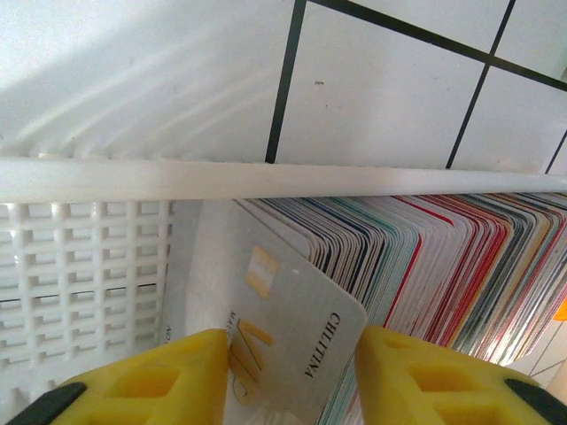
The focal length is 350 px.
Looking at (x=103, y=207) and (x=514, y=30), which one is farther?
(x=514, y=30)

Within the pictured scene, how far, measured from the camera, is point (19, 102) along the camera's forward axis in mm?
84

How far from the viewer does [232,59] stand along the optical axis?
10.3 centimetres

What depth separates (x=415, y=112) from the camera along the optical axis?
146 mm

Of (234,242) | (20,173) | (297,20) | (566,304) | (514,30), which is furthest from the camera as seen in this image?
(566,304)

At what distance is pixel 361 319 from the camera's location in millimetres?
67

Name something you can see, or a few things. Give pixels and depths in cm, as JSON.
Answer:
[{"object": "white tray", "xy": [265, 173], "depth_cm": 7.7}, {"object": "credit cards", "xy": [424, 258], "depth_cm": 9.4}]

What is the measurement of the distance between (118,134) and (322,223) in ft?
0.205

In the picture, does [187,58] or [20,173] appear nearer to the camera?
[20,173]

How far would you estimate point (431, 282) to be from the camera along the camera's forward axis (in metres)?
0.102

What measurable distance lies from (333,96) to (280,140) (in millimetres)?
25

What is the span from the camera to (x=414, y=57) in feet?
0.440

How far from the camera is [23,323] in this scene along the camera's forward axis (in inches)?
4.15

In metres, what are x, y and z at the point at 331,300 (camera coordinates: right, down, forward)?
(0.010, 0.017, 0.070)

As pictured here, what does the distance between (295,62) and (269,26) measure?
14mm

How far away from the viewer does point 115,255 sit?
110mm

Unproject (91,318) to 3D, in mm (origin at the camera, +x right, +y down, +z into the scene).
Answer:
(-63, 34, 115)

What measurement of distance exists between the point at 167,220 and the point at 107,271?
0.025 m
